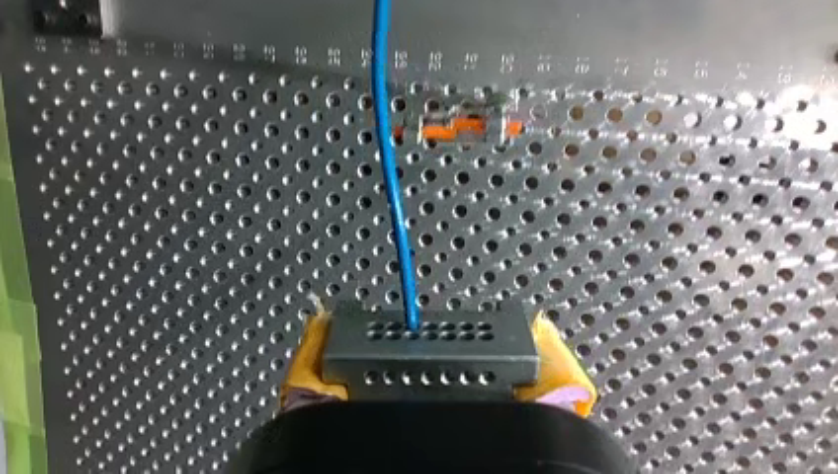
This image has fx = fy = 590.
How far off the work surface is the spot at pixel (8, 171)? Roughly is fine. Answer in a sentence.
It's 0 cm up.
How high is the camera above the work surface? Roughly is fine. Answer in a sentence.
It's 35 cm up.
